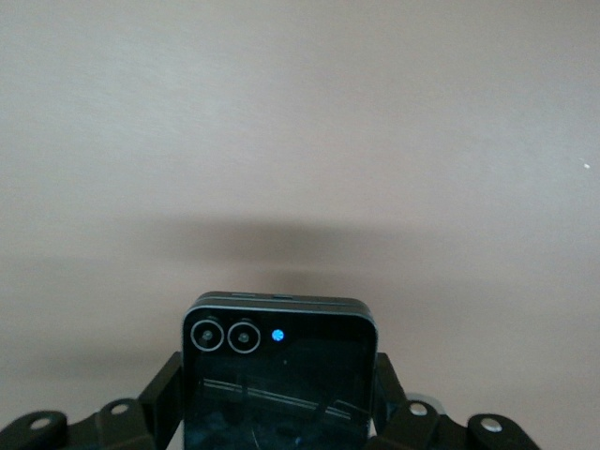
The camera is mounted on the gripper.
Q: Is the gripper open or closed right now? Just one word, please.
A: Open
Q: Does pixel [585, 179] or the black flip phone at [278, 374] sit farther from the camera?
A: Pixel [585, 179]
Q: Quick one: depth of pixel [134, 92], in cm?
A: 24 centimeters
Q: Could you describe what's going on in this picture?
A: A glossy black device with two camera lenses sits between two black gripper fingers at the bottom of the view. Behind it is a plain, pale grey-beige surface with some soft shadows and a tiny white speck off to the right.
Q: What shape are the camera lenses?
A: Round, like circles.
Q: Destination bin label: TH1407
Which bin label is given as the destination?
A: The destination bin label is TH1407.
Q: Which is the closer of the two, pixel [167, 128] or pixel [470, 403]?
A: Pixel [167, 128]
